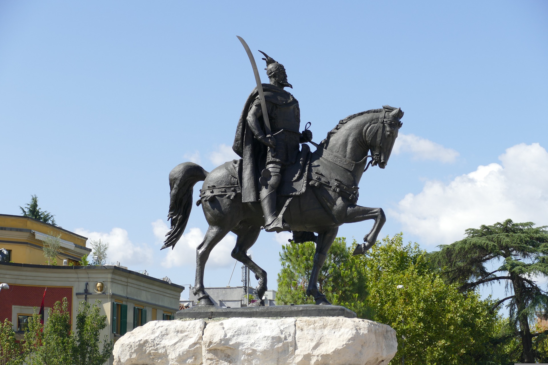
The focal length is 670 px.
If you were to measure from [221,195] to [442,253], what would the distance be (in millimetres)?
36749

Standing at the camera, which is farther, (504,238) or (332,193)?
(504,238)

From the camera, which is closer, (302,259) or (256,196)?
(256,196)

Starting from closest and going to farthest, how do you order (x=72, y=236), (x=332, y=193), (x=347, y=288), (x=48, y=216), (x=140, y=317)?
(x=332, y=193) < (x=347, y=288) < (x=140, y=317) < (x=72, y=236) < (x=48, y=216)

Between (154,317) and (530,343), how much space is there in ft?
70.6

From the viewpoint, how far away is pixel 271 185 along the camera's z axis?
886 cm

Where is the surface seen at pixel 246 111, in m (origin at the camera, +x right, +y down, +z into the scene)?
(-0.39, -1.01, 9.48)

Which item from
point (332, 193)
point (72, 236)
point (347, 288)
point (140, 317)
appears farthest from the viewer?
point (72, 236)

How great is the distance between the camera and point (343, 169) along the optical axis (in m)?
8.88

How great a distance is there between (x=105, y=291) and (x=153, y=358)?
27.0 meters

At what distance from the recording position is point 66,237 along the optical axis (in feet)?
140

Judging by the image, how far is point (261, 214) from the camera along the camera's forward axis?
30.7 feet

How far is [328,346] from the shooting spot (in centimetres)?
761

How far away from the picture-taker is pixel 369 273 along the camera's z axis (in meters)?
40.2

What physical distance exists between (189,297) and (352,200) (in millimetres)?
49878

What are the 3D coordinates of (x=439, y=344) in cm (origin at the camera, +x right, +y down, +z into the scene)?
(780, 765, 3161)

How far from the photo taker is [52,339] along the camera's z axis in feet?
92.3

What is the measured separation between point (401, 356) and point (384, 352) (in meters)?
23.8

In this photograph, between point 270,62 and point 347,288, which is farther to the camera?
point 347,288

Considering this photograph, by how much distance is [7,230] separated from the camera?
38375mm

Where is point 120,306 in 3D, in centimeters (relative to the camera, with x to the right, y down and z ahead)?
(-798, 644, 3475)

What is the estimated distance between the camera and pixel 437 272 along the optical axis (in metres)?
43.3

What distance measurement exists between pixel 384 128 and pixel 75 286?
2885 cm
